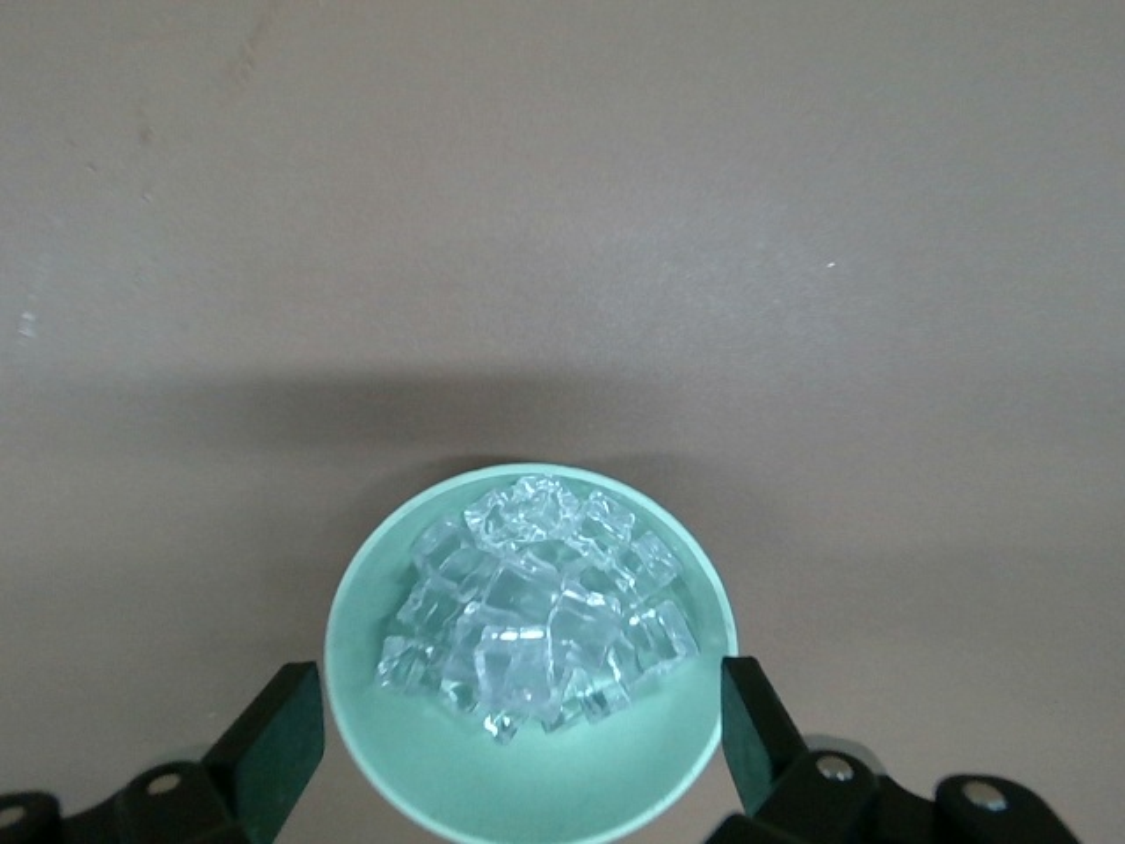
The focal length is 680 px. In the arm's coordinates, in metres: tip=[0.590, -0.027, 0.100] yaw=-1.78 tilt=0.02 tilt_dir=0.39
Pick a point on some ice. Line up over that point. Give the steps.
Ice: at (537, 607)
Going straight down, the gripper lands at: (535, 576)
Error right in the image ≈ 0.000 m
Error up in the image ≈ -0.011 m
Image right, in the arm's axes = (cos(yaw), sin(yaw)) = (cos(-1.78), sin(-1.78)) = (-0.208, -0.978)
Image up, in the arm's axes = (-sin(yaw), cos(yaw)) = (0.978, -0.208)
Move = error right × image right + error up × image up = 0.000 × (-0.208, -0.978) + (-0.011) × (0.978, -0.208) = (-0.011, 0.002) m
Goal = tip + move = (0.590, -0.027) + (-0.011, 0.002) = (0.579, -0.025) m
Distance to move = √((-0.011)² + 0.002²) = 0.011 m
Lined up before the move (within 0.02 m)? 0.011 < 0.02, so yes
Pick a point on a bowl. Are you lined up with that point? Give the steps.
Bowl: at (528, 781)
Going straight down, the gripper lands at: (535, 576)
Error right in the image ≈ -0.004 m
Error up in the image ≈ -0.074 m
Image right, in the arm's axes = (cos(yaw), sin(yaw)) = (cos(-1.78), sin(-1.78)) = (-0.208, -0.978)
Image up, in the arm's axes = (-sin(yaw), cos(yaw)) = (0.978, -0.208)
Move = error right × image right + error up × image up = -0.004 × (-0.208, -0.978) + (-0.074) × (0.978, -0.208) = (-0.072, 0.019) m
Goal = tip + move = (0.590, -0.027) + (-0.072, 0.019) = (0.518, -0.008) m
Distance to move = √((-0.072)² + 0.019²) = 0.074 m
Lined up (within 0.02 m)? 0.074 ≥ 0.02, so no
